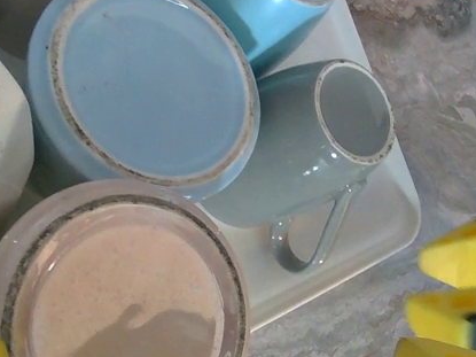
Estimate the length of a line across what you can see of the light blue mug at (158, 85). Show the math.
Real span ≈ 9.8 cm
Edge pixels: (28, 71), (257, 97)
Span in the image = √((257 - 28)² + (97 - 71)²) = 230 px
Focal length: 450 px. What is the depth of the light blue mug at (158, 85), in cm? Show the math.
Distance from the camera = focal length × real span / span in the image = 450 × 9.8 / 230 = 19.2 cm
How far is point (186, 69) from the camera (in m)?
0.191
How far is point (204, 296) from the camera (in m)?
0.138
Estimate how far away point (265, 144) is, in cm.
22.5
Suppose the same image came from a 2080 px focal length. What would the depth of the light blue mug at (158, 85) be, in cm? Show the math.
Distance from the camera = focal length × real span / span in the image = 2080 × 9.8 / 230 = 88.6 cm
